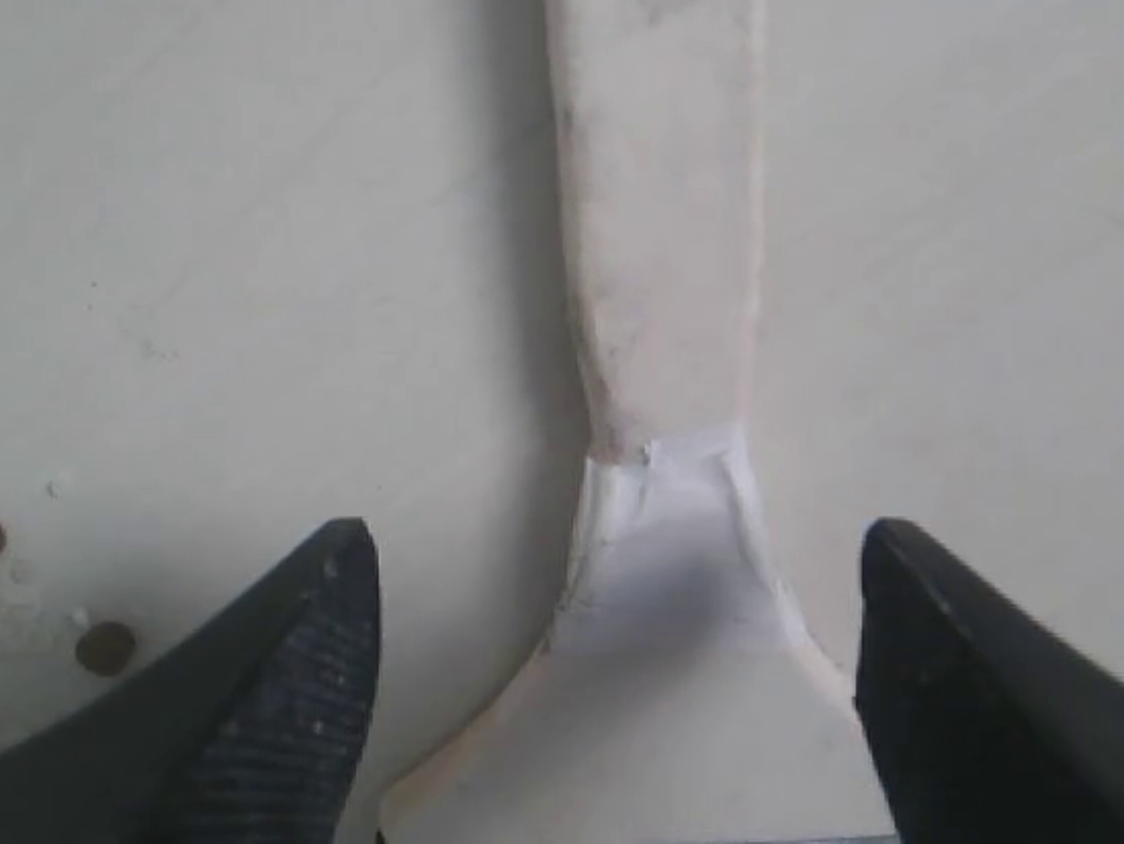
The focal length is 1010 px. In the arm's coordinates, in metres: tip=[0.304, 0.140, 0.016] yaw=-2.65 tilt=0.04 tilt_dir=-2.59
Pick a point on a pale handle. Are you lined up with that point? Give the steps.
Pale handle: pixel (650, 230)
Spot straight below the gripper: (619, 511)
Error right in the image ≈ 0.004 m
Error up in the image ≈ 0.039 m
Image right, in the arm's axes = (cos(yaw), sin(yaw)) = (cos(-2.65), sin(-2.65)) = (-0.882, -0.472)
Image up, in the arm's axes = (-sin(yaw), cos(yaw)) = (0.472, -0.882)
Move = error right · image right + error up · image up = 0.004 · (-0.882, -0.472) + 0.039 · (0.472, -0.882) = (0.015, -0.036) m
New position = tip + move = (0.304, 0.140) + (0.015, -0.036) = (0.319, 0.104) m
Length of the move = √(0.015² + (-0.036)²) = 0.039 m
Lined up (within 0.02 m)? 0.039 ≥ 0.02, so no
